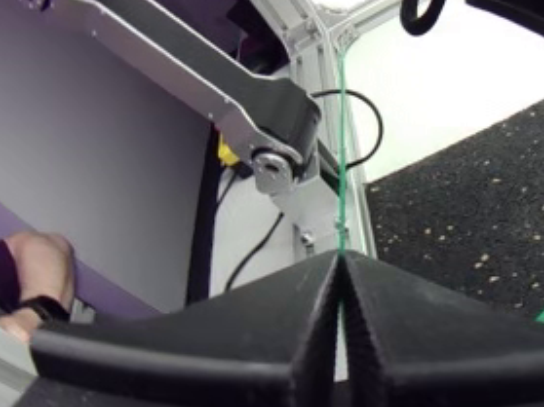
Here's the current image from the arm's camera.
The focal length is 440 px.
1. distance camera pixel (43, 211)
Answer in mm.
Roughly 1342 mm
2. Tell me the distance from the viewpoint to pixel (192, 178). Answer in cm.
Roughly 211.0 cm
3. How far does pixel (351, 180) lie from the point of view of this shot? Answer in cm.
Roughly 47.0 cm
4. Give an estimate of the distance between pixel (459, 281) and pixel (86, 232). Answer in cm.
Roughly 139.0 cm
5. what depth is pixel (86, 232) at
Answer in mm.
Roughly 1476 mm
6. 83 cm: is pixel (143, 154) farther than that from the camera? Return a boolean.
True
